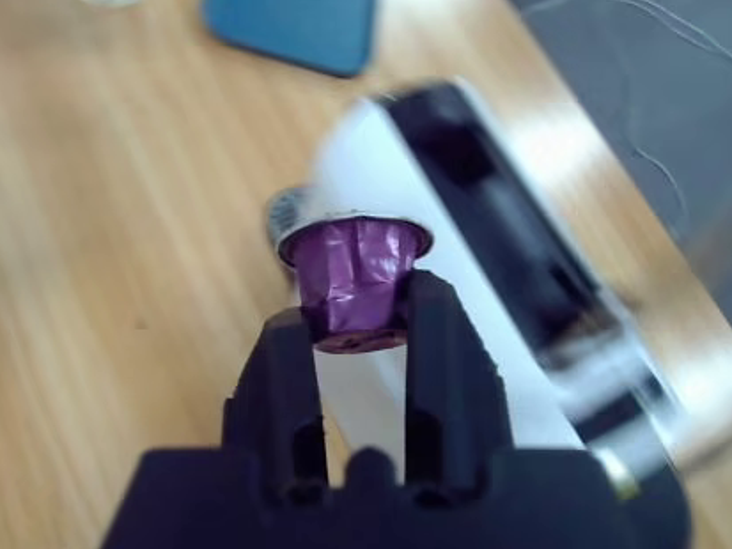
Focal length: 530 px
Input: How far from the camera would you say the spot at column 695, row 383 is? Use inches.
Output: It's about 19.8 inches away.
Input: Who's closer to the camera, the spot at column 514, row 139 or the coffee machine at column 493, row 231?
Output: The coffee machine at column 493, row 231, I think.
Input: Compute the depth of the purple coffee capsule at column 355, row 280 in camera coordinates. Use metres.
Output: That's 0.119 metres.
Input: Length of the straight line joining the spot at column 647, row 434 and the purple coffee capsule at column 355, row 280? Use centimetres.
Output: Close to 16.1 centimetres.
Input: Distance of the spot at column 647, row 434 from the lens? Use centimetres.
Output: About 20.9 centimetres from the camera.
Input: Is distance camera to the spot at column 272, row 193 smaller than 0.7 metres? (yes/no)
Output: Yes.
